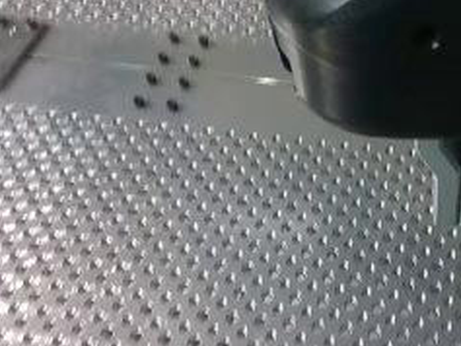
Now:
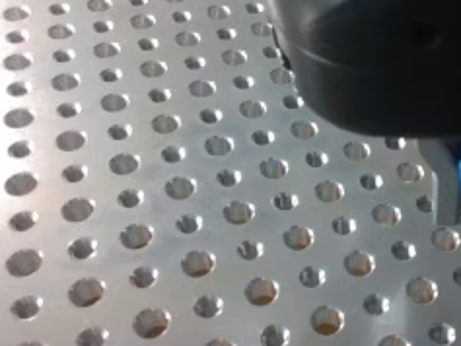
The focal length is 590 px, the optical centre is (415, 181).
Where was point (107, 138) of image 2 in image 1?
out of view
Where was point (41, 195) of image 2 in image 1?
out of view
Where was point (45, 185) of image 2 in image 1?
out of view
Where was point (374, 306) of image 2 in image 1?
out of view
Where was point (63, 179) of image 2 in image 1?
out of view
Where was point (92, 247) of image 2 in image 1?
out of view
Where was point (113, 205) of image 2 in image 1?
out of view
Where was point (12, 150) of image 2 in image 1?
out of view
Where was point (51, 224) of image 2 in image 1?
out of view
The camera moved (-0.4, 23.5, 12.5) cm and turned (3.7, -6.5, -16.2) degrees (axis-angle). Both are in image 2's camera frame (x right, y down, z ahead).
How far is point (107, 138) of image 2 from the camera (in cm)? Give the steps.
Same point in image 1: out of view, so can't triangulate
Estimated depth ≈ 19.1 cm
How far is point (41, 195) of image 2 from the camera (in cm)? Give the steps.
Same point in image 1: out of view, so can't triangulate
Estimated depth ≈ 17.4 cm
